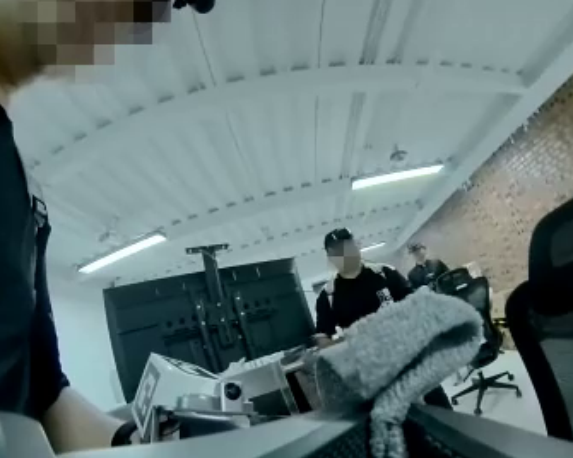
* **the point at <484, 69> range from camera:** 1.94 m
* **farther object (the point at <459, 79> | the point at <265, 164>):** The point at <265, 164>
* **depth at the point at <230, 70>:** 1.91 m
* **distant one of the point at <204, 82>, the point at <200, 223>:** The point at <200, 223>
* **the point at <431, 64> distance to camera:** 1.94 m
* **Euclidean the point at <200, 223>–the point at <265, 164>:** 1.27 m
